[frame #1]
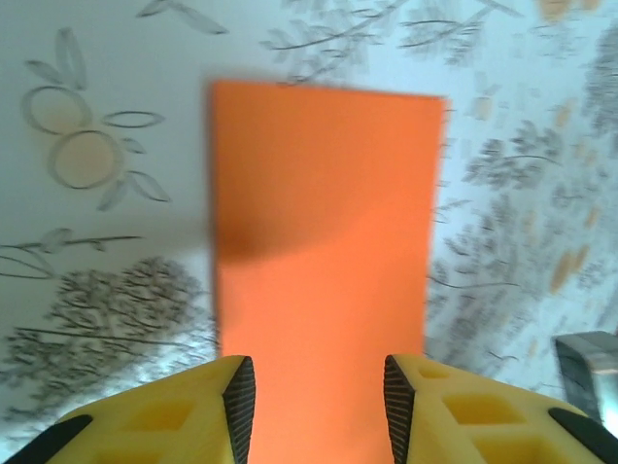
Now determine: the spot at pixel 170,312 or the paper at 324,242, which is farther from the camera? paper at 324,242
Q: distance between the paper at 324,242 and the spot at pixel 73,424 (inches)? 3.2
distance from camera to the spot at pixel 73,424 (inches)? 2.4
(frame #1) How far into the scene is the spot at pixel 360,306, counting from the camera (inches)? 5.7
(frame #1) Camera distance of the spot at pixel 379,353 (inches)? 6.4
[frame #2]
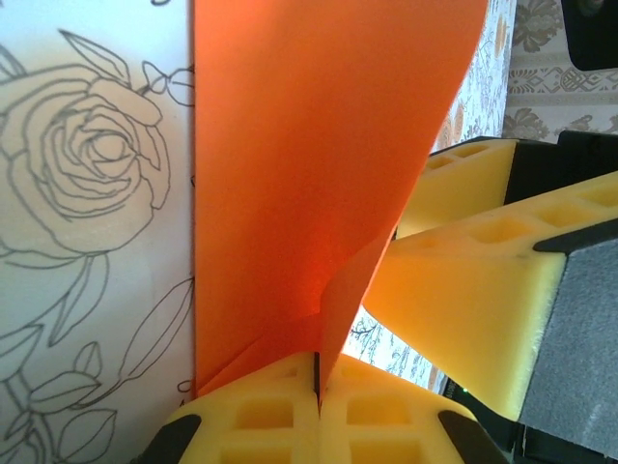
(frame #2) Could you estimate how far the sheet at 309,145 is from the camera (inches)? 3.2
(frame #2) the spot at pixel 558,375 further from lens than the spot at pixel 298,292 no
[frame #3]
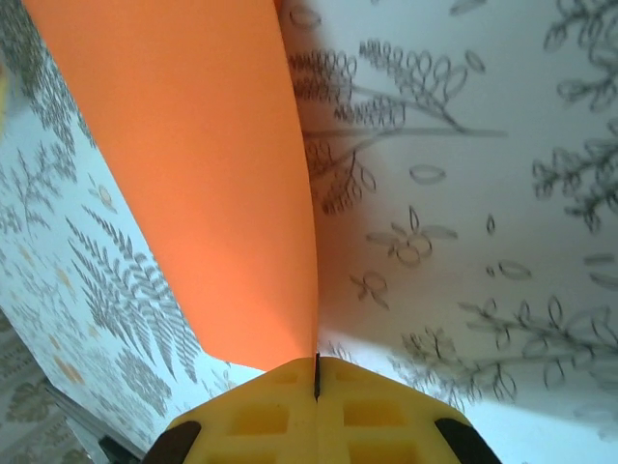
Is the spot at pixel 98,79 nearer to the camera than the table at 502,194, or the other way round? table at 502,194
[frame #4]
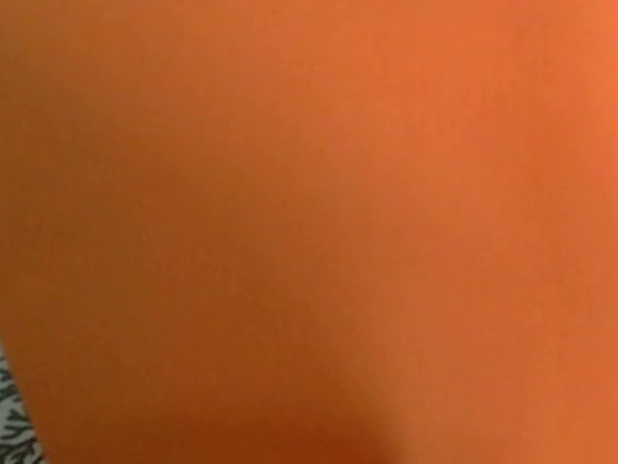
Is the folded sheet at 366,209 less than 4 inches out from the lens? yes
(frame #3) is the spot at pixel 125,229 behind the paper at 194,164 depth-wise yes
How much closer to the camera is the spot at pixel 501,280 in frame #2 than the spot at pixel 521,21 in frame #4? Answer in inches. 1.0
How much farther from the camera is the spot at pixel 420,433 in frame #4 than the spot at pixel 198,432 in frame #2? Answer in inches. 1.3
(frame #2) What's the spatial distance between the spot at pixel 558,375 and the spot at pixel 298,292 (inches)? 2.2
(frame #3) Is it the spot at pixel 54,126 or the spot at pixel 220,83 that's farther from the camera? spot at pixel 54,126
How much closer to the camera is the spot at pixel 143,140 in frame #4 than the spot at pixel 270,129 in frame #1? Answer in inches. 1.0
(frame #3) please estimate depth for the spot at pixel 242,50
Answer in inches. 3.1
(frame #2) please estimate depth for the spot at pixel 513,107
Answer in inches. 20.9
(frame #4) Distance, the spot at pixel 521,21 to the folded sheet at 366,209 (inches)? 1.2
